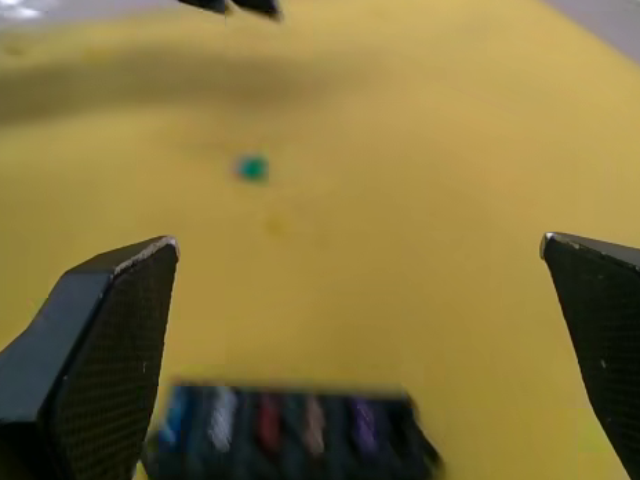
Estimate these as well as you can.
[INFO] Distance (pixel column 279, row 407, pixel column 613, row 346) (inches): 6
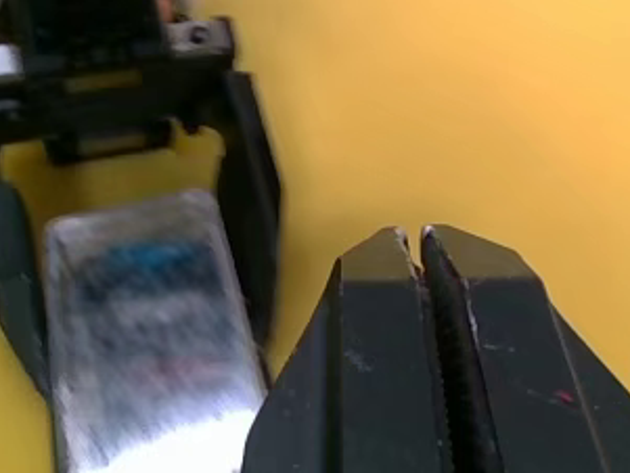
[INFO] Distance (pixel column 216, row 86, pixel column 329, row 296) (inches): 6
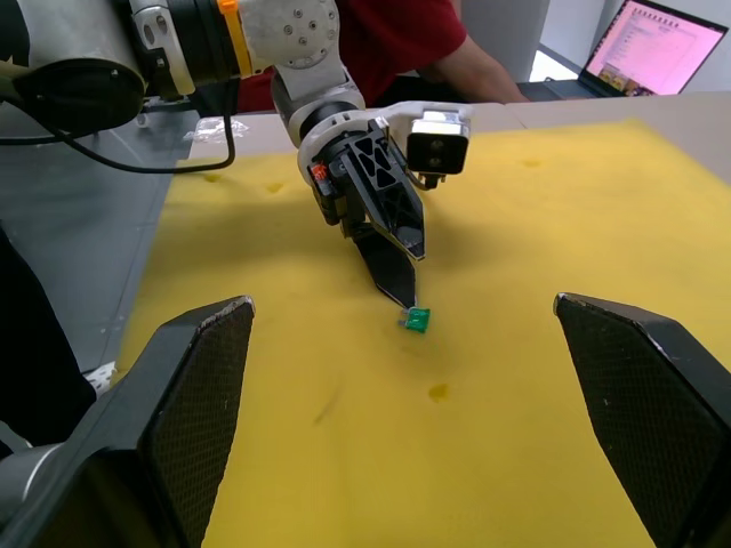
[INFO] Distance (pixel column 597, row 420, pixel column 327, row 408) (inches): 7
